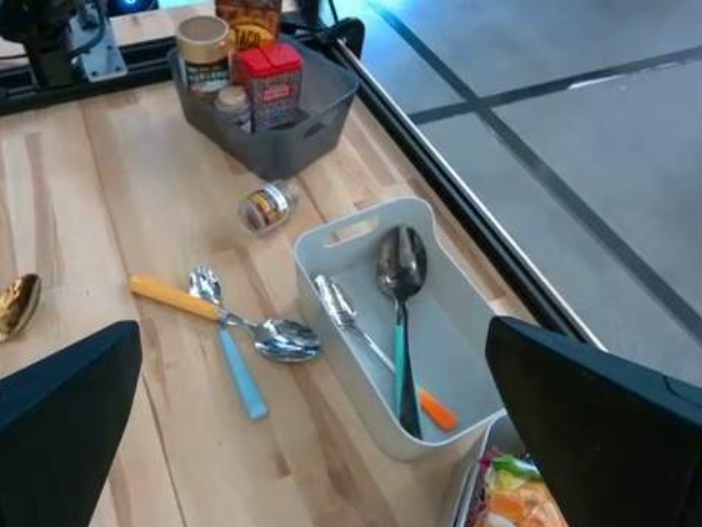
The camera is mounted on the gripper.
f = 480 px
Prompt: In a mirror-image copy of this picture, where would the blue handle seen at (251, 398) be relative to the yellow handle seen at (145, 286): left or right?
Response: left

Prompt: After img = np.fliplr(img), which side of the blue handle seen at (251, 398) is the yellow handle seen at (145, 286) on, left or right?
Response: right

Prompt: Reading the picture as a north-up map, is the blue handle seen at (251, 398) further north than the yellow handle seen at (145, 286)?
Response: no

